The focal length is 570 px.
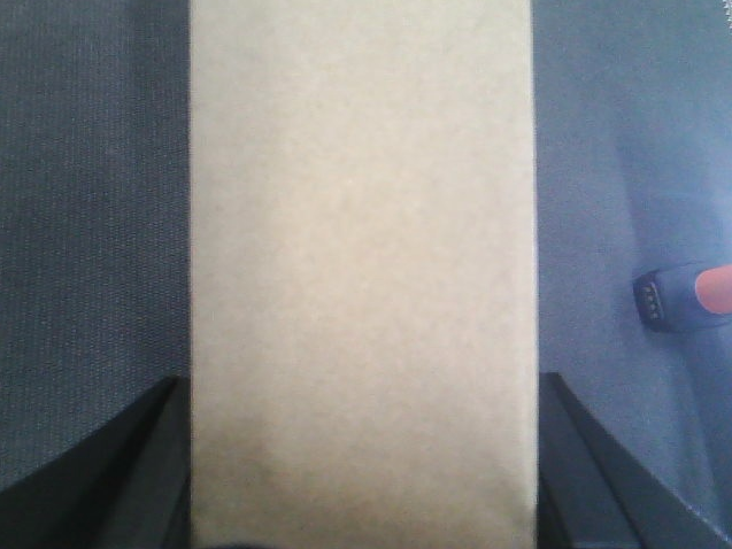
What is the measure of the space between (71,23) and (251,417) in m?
0.296

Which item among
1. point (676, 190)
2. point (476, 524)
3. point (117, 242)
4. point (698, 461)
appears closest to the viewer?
point (476, 524)

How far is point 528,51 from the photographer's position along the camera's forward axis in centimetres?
7.9

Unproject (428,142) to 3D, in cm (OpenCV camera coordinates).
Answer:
(0.8, -1.8, 7.6)

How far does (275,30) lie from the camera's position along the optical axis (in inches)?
3.06

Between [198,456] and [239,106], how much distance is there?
47 millimetres

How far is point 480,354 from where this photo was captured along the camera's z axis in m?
0.074

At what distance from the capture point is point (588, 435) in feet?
0.271

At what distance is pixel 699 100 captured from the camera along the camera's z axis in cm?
54.9

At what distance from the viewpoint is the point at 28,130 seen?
0.883 feet

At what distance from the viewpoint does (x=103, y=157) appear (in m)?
0.282

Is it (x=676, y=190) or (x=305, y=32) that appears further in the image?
(x=676, y=190)

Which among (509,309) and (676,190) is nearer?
(509,309)

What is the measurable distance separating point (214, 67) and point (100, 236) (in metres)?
0.222

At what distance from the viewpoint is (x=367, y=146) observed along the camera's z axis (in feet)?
0.251

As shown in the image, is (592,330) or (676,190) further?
(676,190)

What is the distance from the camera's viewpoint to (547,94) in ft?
1.446

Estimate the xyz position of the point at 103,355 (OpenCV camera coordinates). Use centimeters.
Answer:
(-12.0, 3.7, 26.2)

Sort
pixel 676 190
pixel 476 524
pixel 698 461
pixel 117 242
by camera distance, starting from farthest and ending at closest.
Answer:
pixel 676 190 > pixel 698 461 > pixel 117 242 > pixel 476 524

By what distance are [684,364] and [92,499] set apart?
455mm

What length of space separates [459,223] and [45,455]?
23.1cm

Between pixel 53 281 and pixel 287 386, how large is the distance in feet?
0.745

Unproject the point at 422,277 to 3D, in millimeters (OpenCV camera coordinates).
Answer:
(7, 0, 75)
